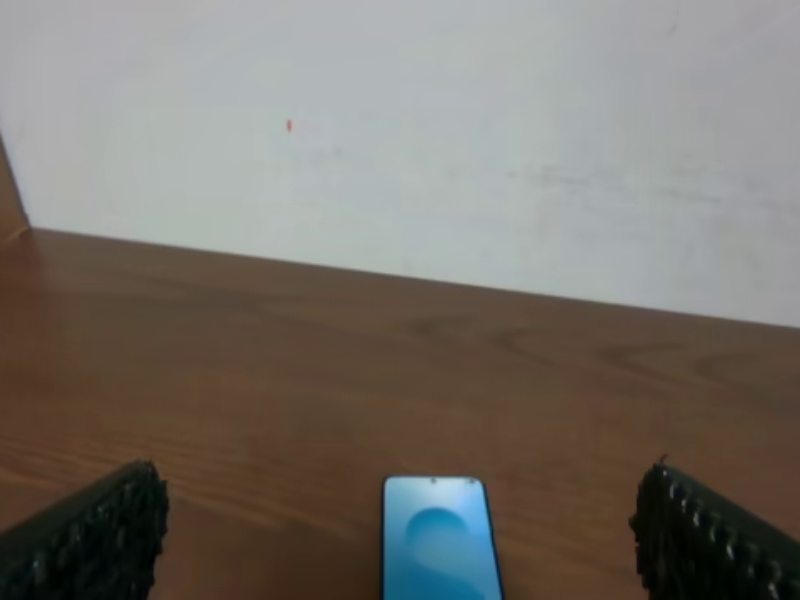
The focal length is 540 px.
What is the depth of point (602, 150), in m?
0.554
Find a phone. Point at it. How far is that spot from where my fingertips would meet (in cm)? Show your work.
Where the fingertips would meet: pixel (400, 492), depth ≈ 9.5 cm
Phone: pixel (440, 557), depth ≈ 34.8 cm
Forward = object depth − fingertip depth = 34.8 − 9.5 = 25.3 cm
Right of the fingertips ≈ 2.4 cm
Down from the fingertips ≈ 13.2 cm
Total distance = √(forward² + right² + down²) = √(25.3² + 2.4² + 13.2²) = 28.6 cm
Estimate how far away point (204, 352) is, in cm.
51.3
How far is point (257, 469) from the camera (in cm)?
40.4
